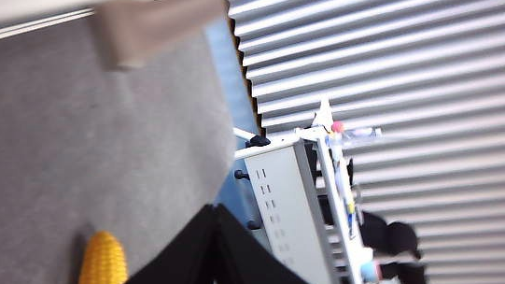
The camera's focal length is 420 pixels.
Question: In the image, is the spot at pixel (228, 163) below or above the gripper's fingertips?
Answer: above

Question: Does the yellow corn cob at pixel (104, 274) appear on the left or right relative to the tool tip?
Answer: left

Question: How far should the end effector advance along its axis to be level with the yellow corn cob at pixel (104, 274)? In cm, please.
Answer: 19.7 cm

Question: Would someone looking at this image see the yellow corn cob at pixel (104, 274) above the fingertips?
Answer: no

